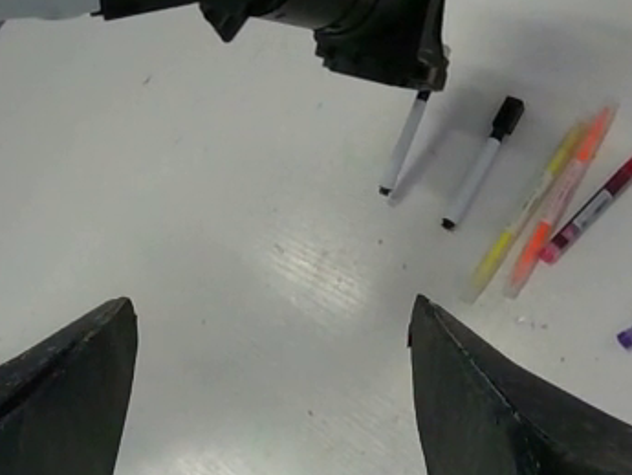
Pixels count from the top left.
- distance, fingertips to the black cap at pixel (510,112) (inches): 15.5
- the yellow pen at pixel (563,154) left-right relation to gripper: right
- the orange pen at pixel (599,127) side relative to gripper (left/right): right
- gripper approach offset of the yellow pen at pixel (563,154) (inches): 10.5
